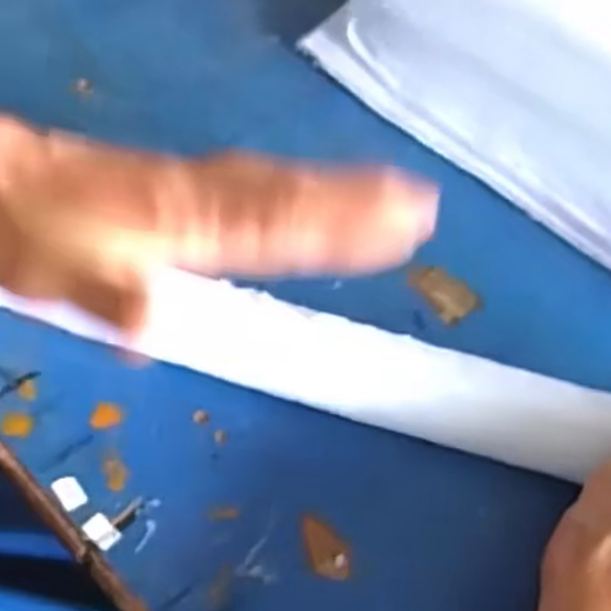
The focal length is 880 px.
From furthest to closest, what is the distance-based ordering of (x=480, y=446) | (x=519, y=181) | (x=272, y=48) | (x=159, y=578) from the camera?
(x=272, y=48) > (x=519, y=181) > (x=480, y=446) > (x=159, y=578)

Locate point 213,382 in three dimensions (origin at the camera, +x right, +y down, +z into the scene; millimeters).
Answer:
(-35, 29, 328)

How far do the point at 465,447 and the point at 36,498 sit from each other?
157 millimetres

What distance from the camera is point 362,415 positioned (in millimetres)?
324

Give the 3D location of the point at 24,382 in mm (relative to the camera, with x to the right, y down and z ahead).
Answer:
(-106, 29, 323)

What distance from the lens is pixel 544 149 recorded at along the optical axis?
38.1cm

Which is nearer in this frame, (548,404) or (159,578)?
(159,578)

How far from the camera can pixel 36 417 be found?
1.037 feet

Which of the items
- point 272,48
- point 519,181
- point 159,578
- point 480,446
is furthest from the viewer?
point 272,48

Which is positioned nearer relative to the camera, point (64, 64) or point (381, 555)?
point (381, 555)

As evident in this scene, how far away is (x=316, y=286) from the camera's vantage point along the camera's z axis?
36.8 cm

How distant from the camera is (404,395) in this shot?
326 mm

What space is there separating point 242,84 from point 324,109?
41mm

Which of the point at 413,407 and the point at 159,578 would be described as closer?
the point at 159,578

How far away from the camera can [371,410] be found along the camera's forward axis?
1.064 feet

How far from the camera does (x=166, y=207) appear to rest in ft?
0.929

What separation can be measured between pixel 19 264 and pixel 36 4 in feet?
0.672

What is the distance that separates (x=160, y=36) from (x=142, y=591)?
0.866 feet

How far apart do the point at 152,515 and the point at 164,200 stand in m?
0.109

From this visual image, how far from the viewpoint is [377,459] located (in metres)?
0.321

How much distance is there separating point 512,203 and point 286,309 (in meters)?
0.121

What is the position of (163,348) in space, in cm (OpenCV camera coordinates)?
(-5.4, 1.6, 33.0)

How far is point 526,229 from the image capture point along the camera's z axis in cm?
38.9
